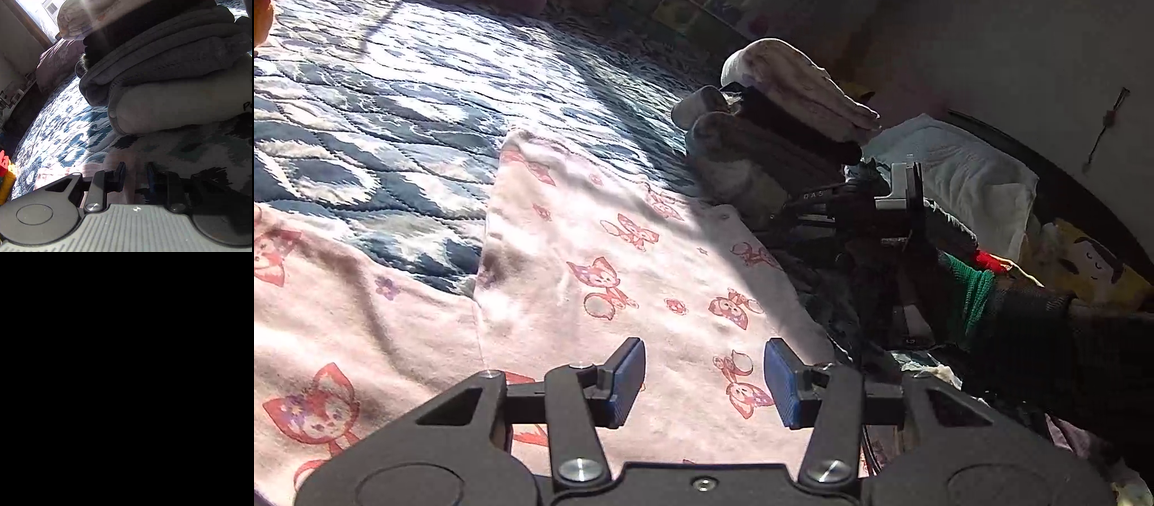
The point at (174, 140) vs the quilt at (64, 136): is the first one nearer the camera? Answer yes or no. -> Yes.
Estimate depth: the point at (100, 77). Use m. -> The distance from the camera to the point at (100, 77) is 0.185 metres.
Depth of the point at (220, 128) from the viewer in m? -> The camera is separated from the point at (220, 128) by 0.128 metres.
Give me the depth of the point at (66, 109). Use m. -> By my estimate, the point at (66, 109) is 0.467 metres from the camera.
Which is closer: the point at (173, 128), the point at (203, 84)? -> In the comparison between the point at (173, 128) and the point at (203, 84), the closer to the camera is the point at (203, 84).
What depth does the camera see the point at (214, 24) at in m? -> The estimated depth of the point at (214, 24) from the camera is 0.091 metres.
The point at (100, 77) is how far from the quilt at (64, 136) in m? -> Taking depth into account, the quilt at (64, 136) and the point at (100, 77) are 0.207 metres apart.
